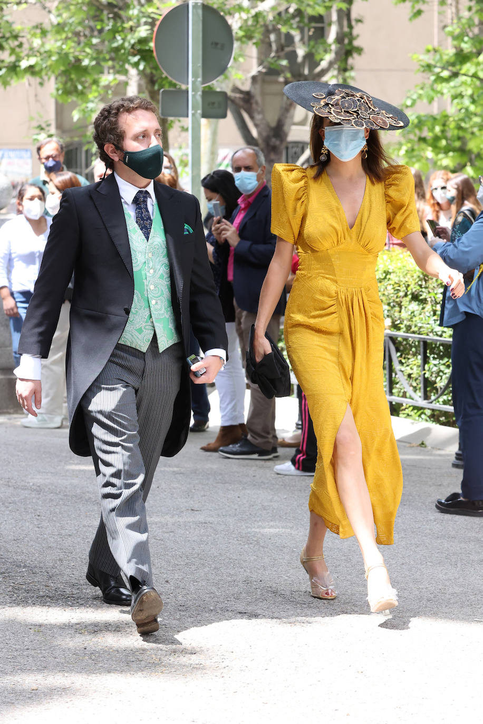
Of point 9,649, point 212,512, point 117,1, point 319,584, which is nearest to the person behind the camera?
point 9,649

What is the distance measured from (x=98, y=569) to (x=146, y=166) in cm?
168

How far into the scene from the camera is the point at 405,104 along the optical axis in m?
38.6

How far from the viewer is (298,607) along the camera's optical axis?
355 inches

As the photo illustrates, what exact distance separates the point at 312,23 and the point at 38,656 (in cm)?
3580

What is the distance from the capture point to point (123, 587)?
356 inches

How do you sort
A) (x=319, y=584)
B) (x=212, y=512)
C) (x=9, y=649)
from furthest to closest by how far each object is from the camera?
(x=212, y=512) > (x=319, y=584) > (x=9, y=649)

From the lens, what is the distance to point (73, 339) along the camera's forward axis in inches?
333

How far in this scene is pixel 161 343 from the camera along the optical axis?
8.36 metres

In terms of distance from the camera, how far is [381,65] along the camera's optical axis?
61969 millimetres

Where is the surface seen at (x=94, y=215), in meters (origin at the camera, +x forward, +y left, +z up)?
(8.26, 0.54, 0.54)

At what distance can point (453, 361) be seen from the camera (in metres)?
12.8

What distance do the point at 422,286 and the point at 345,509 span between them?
10044 mm

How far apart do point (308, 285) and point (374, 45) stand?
173 feet

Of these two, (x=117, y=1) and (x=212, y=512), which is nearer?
(x=212, y=512)

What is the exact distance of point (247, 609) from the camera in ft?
29.3

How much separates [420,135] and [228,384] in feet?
85.3

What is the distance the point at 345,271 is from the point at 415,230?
45 cm

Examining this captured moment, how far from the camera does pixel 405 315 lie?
1862 cm

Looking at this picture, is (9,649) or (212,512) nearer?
(9,649)

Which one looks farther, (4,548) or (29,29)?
(29,29)

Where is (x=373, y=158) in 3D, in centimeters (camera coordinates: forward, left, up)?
(934, -55, 84)

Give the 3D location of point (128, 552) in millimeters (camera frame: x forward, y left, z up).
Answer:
(7898, 395, -668)
